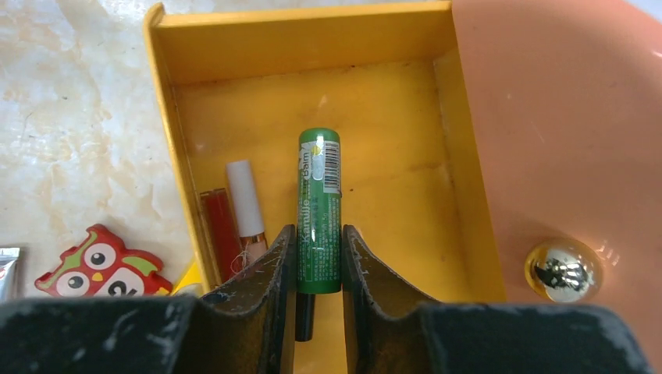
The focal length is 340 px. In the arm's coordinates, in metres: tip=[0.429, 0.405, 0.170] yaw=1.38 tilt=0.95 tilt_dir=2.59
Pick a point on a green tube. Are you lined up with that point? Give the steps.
Green tube: at (318, 225)
Where the gripper would land if lowered vertically: (322, 235)
Error right in the image ≈ -0.008 m
Error up in the image ≈ 0.007 m
Image right, in the arm's axes = (cos(yaw), sin(yaw)) = (cos(1.38), sin(1.38)) = (0.190, 0.982)
Image up, in the arm's axes = (-sin(yaw), cos(yaw)) = (-0.982, 0.190)
Move = error right * image right + error up * image up = -0.008 * (0.190, 0.982) + 0.007 * (-0.982, 0.190) = (-0.008, -0.007) m
New position = tip + move = (0.429, 0.405) + (-0.008, -0.007) = (0.421, 0.398) m
Distance to move = sqrt((-0.008)^2 + (-0.007)^2) = 0.011 m
Lined up (within 0.02 m)? 0.011 < 0.02, so yes
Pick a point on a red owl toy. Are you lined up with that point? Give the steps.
Red owl toy: at (104, 269)
Where the gripper would land if lowered vertically: (322, 235)
Error right in the image ≈ -0.100 m
Error up in the image ≈ -0.034 m
Image right, in the arm's axes = (cos(yaw), sin(yaw)) = (cos(1.38), sin(1.38)) = (0.190, 0.982)
Image up, in the arm's axes = (-sin(yaw), cos(yaw)) = (-0.982, 0.190)
Move = error right * image right + error up * image up = -0.100 * (0.190, 0.982) + (-0.034) * (-0.982, 0.190) = (0.014, -0.105) m
New position = tip + move = (0.429, 0.405) + (0.014, -0.105) = (0.443, 0.300) m
Distance to move = sqrt(0.014^2 + (-0.105)^2) = 0.106 m
Lined up (within 0.02 m)? 0.106 >= 0.02, so no
